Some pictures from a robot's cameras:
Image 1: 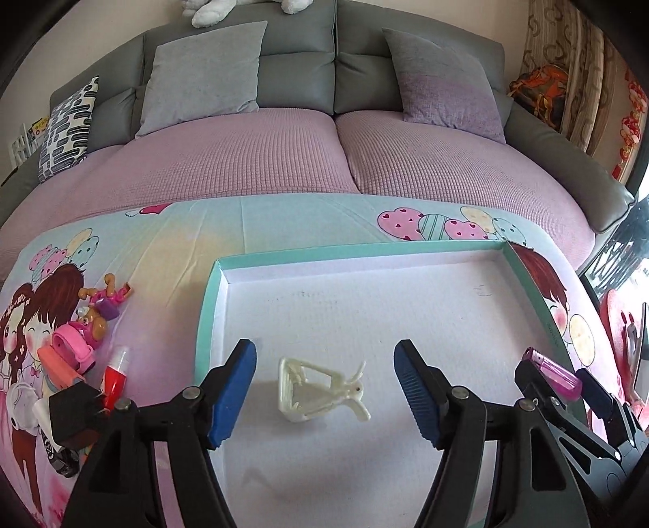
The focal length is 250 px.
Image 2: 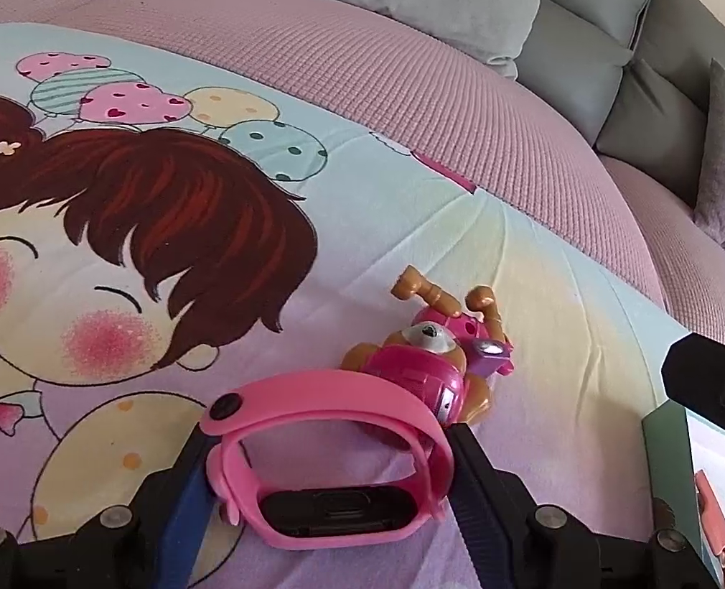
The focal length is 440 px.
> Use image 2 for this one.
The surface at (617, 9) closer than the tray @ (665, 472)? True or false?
false
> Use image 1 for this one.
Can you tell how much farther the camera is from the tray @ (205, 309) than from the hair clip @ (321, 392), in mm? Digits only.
49
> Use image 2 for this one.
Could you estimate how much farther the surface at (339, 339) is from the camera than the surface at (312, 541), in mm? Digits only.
54
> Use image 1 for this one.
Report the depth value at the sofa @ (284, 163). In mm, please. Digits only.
370
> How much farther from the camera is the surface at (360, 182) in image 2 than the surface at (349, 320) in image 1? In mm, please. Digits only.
40
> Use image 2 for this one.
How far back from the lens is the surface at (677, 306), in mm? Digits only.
414
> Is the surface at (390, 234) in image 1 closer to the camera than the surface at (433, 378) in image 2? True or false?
false
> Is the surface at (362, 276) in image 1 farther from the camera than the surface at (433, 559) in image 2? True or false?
true
